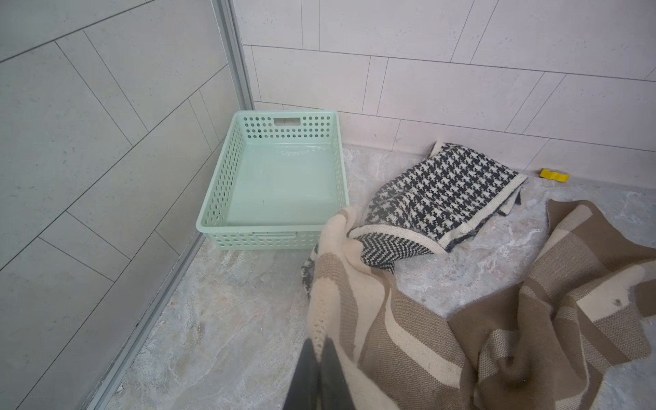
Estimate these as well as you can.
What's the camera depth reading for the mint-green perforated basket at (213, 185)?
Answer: 16.3 inches
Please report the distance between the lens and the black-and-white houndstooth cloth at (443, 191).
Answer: 19.4 inches
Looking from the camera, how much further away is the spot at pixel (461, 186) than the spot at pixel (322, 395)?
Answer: 16.9 inches
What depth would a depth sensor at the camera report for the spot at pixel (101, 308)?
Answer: 13.2 inches
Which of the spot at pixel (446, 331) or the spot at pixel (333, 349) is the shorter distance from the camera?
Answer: the spot at pixel (333, 349)
